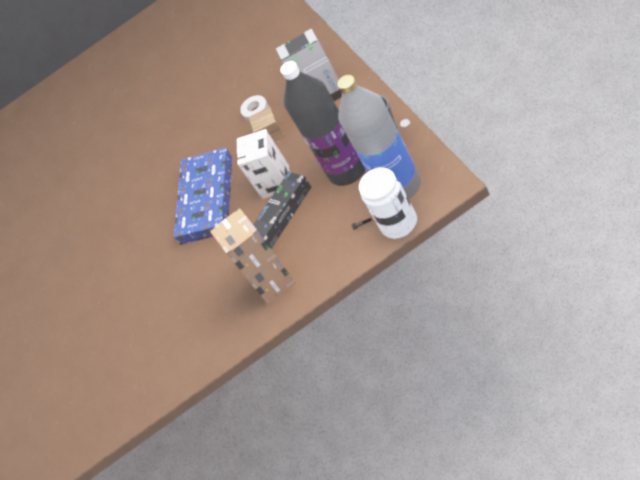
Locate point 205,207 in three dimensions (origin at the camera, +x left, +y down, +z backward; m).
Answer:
(0.244, -0.069, -2.154)

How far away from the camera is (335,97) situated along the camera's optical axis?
7.302 ft

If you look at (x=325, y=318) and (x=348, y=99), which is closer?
(x=348, y=99)

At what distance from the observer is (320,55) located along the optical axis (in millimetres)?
2131

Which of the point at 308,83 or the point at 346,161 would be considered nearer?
the point at 308,83

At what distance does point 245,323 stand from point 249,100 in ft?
1.927

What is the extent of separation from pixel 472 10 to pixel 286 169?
1.736m

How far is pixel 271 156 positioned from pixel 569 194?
50.23 inches

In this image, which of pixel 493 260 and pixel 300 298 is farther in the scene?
pixel 493 260

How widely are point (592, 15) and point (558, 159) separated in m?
0.606

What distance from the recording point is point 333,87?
2.204 metres

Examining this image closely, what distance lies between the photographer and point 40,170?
248.9 centimetres

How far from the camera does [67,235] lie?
7.603 feet

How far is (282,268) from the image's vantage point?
6.375 feet

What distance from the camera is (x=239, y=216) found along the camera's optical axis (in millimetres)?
1886

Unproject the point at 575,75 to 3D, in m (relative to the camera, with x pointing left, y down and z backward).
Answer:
(-0.827, -0.532, -3.275)

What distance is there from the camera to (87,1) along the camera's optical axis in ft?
8.594
